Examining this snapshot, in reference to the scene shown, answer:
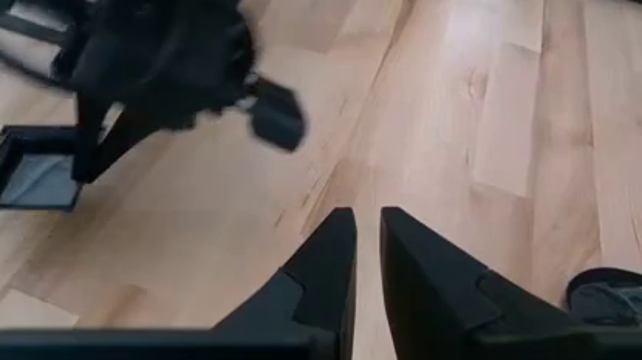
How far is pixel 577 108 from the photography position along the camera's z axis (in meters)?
0.425

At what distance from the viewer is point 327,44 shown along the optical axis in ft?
1.431

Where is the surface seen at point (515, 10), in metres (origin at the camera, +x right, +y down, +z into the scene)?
(0.206, -0.180, 0.514)

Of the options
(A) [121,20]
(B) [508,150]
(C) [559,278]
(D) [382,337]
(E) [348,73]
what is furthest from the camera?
(E) [348,73]

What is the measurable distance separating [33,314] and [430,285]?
25.7 cm

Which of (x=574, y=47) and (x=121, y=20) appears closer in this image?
(x=121, y=20)

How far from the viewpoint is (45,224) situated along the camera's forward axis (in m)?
0.294

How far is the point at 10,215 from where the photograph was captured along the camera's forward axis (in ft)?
0.966

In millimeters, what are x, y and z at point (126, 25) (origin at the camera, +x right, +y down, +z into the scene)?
(-76, -61, 193)

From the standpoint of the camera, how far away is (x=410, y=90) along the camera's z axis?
0.411 metres

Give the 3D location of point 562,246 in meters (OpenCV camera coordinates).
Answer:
(0.160, 0.044, 0.333)

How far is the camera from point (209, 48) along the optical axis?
195 mm

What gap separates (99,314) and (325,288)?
0.771 feet

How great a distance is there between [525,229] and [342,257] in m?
0.289

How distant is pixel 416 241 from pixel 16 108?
0.350 metres

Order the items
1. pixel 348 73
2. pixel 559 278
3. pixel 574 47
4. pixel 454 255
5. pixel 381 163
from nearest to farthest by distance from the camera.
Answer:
pixel 454 255 < pixel 559 278 < pixel 381 163 < pixel 348 73 < pixel 574 47

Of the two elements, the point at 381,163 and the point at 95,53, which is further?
the point at 381,163

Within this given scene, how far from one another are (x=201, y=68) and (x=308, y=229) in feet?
0.492

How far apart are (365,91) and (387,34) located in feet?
0.285

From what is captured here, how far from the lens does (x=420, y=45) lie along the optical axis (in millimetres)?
452

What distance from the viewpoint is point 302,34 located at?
0.440 metres

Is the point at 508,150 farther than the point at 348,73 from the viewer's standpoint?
No

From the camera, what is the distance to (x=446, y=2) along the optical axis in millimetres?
505
